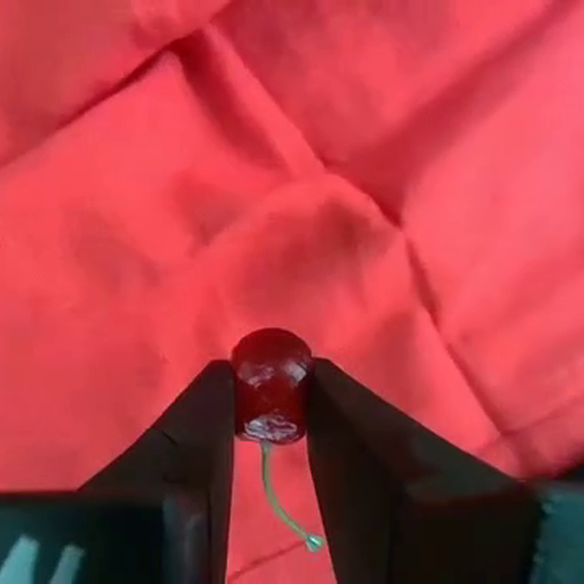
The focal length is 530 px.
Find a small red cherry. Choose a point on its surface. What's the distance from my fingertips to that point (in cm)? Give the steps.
Where the fingertips would meet: pixel (275, 382), depth ~ 10.9 cm
Small red cherry: pixel (273, 362), depth ~ 9.8 cm
Ahead = object depth - fingertip depth = 9.8 - 10.9 = -1.1 cm
Right of the fingertips ~ -0.1 cm
Down from the fingertips ~ -0.6 cm
Straight-line distance = sqrt(ahead**2 + right**2 + down**2) = sqrt((-1.1)**2 + (-0.1)**2 + (-0.6)**2) = 1.3 cm
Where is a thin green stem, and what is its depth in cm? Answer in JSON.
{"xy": [266, 476], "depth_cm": 13.9}
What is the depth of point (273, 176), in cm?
12.2
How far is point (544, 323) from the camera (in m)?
0.13
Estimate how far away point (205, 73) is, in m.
0.12
